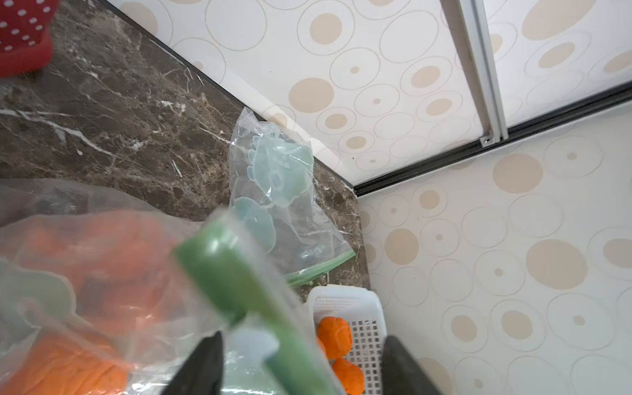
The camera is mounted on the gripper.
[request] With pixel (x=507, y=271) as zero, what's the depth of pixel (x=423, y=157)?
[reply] 17.9 cm more distance.
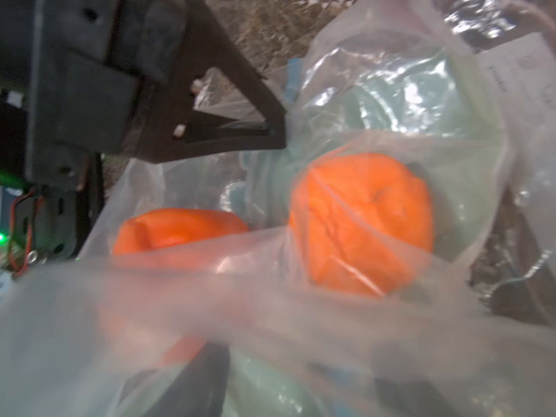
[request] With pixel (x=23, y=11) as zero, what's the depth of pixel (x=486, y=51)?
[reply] 6.8 cm more distance.
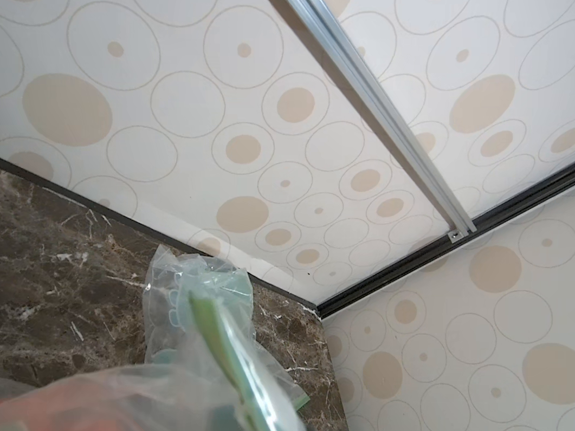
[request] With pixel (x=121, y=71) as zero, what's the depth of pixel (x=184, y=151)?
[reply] 11.3 cm more distance.
